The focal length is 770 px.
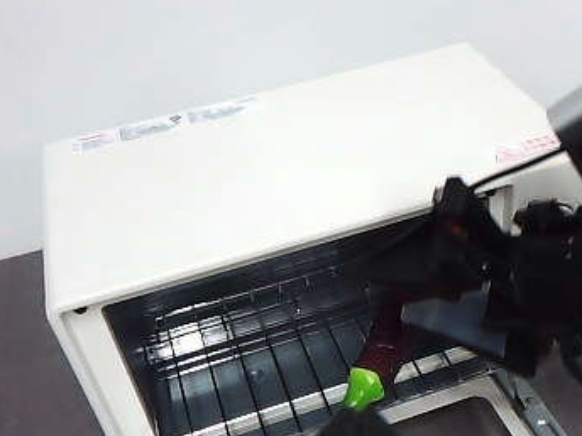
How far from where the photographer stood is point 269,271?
27.42 inches

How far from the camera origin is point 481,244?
0.42 m

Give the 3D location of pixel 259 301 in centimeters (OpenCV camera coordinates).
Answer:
(-2.8, 7.4, 68.0)

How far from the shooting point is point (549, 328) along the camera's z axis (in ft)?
1.28

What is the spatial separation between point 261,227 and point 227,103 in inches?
6.81

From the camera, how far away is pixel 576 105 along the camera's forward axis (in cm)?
35.4

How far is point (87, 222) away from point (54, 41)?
12.10 inches

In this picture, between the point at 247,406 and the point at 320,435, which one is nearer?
the point at 320,435

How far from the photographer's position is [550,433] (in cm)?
53.3

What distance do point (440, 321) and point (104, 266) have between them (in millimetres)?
205

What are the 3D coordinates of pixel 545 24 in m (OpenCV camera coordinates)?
(0.288, -0.219, 0.870)

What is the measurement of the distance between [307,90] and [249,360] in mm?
223

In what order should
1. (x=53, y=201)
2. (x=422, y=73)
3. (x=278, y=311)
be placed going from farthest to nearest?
(x=278, y=311) → (x=422, y=73) → (x=53, y=201)

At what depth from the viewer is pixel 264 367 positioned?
0.61m

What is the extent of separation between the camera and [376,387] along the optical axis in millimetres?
506

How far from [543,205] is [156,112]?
0.50 metres

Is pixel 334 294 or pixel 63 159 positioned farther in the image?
pixel 334 294

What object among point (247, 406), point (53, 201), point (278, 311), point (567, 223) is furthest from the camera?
point (278, 311)

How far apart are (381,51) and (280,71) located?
0.11 meters

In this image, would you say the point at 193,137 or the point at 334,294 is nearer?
the point at 193,137

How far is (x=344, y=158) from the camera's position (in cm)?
52.9

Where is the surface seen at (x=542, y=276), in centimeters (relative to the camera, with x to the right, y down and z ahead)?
(12.6, 2.9, 37.5)

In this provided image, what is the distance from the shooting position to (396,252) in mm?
470
